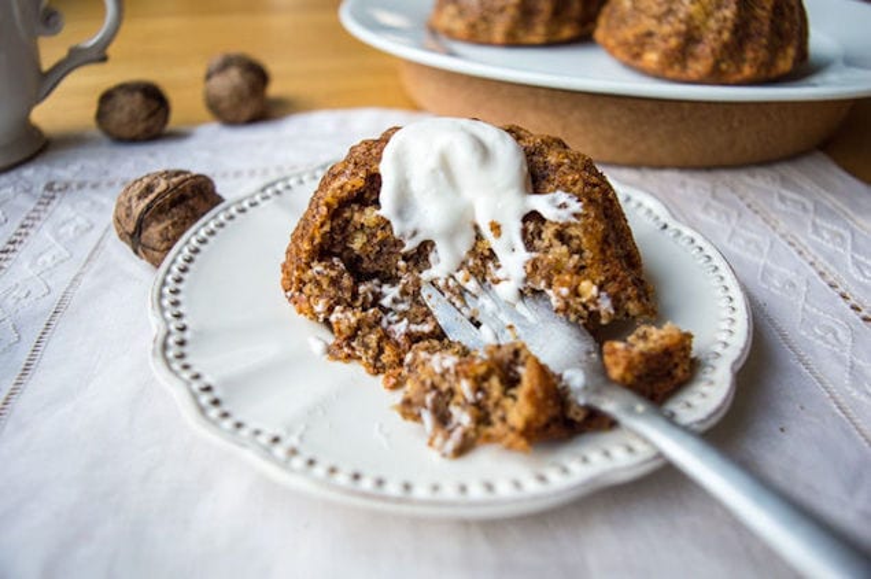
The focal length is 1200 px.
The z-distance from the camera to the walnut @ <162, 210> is 41 cm.
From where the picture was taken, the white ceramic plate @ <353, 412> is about 32 cm away.
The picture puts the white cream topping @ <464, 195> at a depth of 35 cm.
